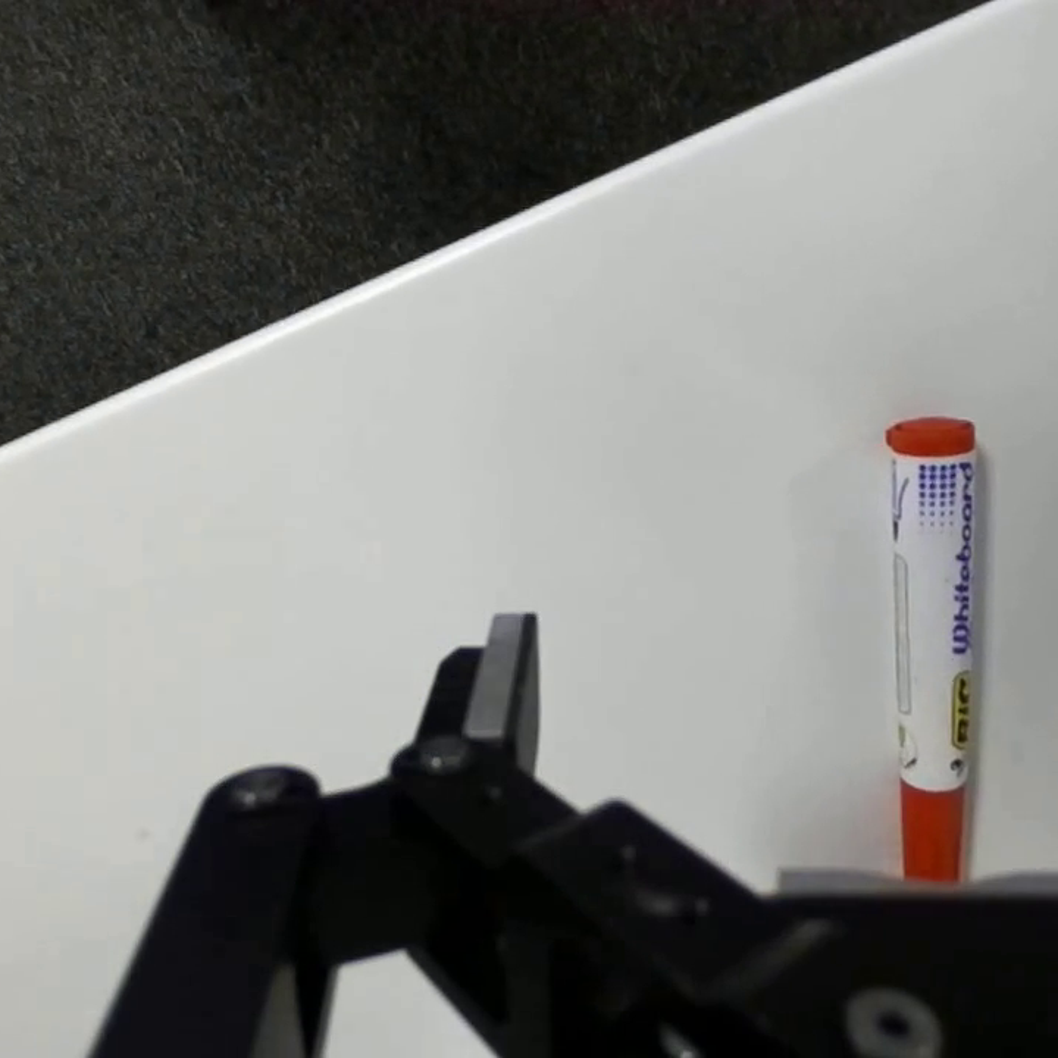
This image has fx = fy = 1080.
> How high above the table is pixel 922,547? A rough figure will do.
2 centimetres
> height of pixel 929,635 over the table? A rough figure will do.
2 centimetres
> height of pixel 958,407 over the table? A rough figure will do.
0 centimetres
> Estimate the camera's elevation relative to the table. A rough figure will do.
26 centimetres
